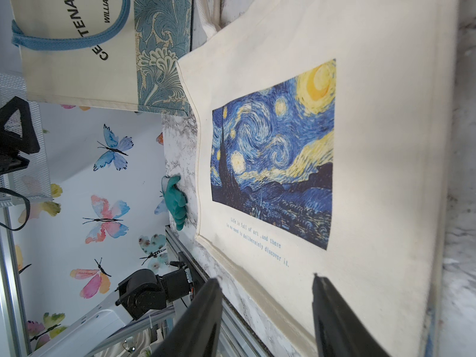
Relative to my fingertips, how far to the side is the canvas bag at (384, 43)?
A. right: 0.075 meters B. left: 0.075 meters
A. right: 0.075 meters
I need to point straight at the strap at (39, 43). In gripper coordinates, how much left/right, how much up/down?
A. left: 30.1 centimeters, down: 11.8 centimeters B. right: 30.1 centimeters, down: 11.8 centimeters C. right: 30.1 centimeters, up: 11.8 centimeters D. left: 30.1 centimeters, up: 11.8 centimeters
D. left: 30.1 centimeters, up: 11.8 centimeters
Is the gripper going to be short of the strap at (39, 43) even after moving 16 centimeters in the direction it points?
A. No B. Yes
B. Yes
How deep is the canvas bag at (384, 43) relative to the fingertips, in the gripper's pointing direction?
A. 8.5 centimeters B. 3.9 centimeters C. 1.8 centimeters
A. 8.5 centimeters
